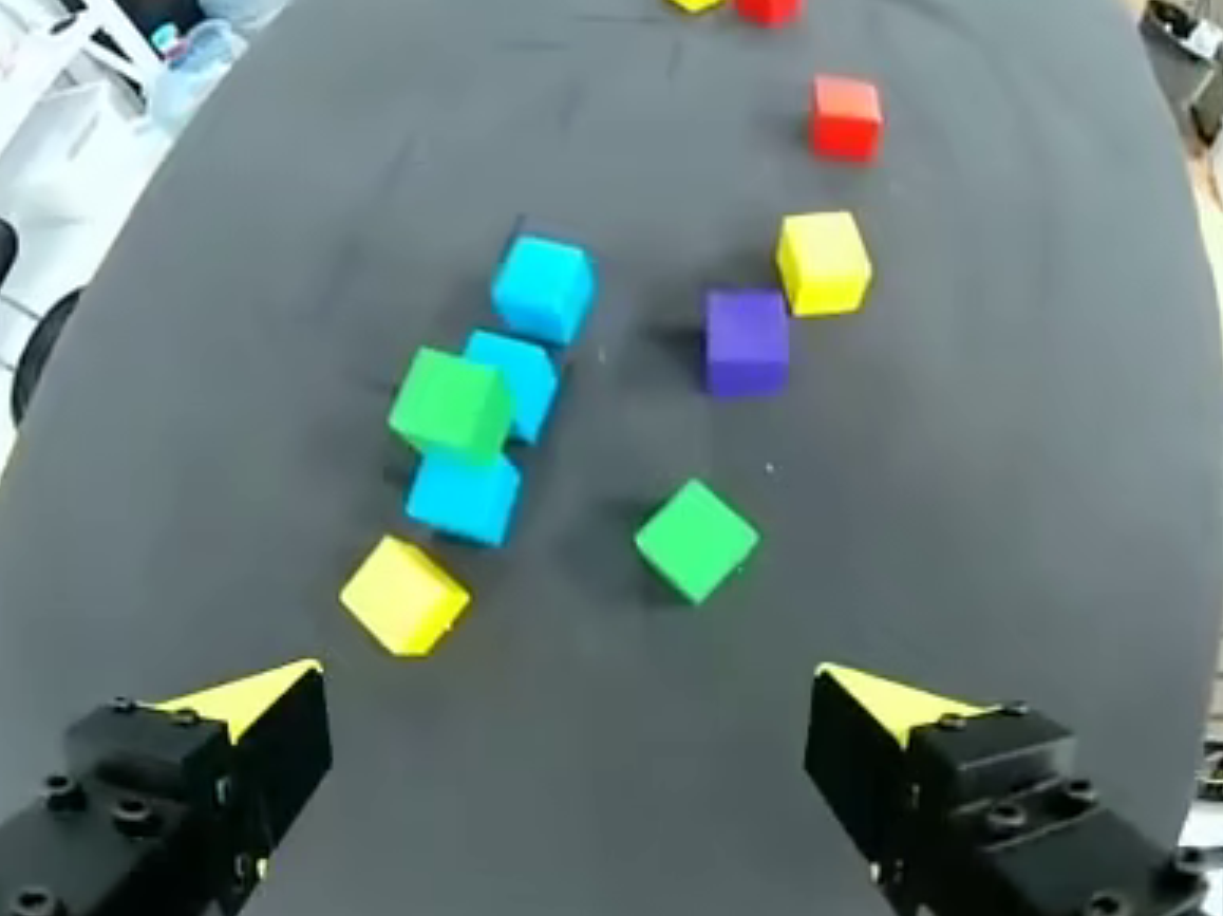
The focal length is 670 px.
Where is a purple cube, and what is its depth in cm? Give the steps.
Position in the image: (742, 318)
Edges: (747, 293), (747, 394)
Apparent span = 394 - 293 = 101 px
Real span ~ 3.8 cm
Distance from the camera = focal length * real span / apparent span = 670 * 3.8 / 101 = 25.2 cm
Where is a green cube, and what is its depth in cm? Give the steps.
Position in the image: (695, 540)
Edges: (662, 507), (727, 572)
Apparent span = sqrt((727 - 662)**2 + (572 - 507)**2) = 92 px
Real span ~ 3.1 cm
Distance from the camera = focal length * real span / apparent span = 670 * 3.1 / 92 = 22.6 cm
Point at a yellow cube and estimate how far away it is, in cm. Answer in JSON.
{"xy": [403, 597], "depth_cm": 22.5}
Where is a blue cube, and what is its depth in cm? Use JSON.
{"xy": [546, 286], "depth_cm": 25.8}
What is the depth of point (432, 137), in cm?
34.4
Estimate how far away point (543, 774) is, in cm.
22.2
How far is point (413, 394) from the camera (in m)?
0.22
